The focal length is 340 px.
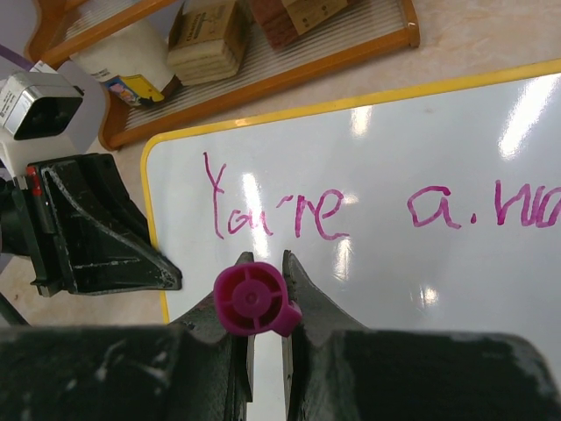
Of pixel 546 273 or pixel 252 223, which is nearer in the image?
pixel 546 273

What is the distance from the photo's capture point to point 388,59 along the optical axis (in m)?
0.421

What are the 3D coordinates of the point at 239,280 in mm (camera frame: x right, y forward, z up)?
(-9, 80, -16)

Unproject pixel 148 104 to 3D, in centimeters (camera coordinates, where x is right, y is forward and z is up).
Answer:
(-21.4, 55.3, 17.6)

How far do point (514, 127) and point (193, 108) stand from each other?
441 millimetres

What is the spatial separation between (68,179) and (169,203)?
0.071 m

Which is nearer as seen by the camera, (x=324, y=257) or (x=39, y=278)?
(x=324, y=257)

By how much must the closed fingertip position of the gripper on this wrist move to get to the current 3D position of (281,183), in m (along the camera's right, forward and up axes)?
(0.005, 0.057, 0.038)

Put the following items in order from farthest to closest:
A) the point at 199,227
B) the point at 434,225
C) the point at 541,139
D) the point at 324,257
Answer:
the point at 199,227 > the point at 324,257 > the point at 434,225 > the point at 541,139

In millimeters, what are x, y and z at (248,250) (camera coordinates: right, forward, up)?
(-21, 225, -24)

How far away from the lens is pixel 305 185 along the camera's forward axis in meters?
0.200

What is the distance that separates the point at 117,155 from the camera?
0.575 metres

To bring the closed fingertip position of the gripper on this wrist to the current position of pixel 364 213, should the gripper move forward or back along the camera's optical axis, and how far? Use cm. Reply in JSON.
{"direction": "forward", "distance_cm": 3.8}

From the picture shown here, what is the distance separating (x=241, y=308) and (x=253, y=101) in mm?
451

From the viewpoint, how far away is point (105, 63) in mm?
480

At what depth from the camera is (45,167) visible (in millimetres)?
232

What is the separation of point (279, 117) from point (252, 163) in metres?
0.033

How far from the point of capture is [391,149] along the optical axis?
0.574ft

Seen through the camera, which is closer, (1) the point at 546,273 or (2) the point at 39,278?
(1) the point at 546,273

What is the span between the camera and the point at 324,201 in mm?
196

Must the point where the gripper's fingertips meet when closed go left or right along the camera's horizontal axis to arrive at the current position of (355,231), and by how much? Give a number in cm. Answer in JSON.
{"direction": "right", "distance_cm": 4.5}

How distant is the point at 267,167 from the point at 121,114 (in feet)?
1.563

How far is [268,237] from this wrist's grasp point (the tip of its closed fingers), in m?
0.068

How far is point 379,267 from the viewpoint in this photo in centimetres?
18.7

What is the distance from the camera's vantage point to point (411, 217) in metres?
0.176

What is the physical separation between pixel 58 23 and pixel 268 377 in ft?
1.902

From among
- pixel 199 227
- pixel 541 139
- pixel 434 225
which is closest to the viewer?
pixel 541 139
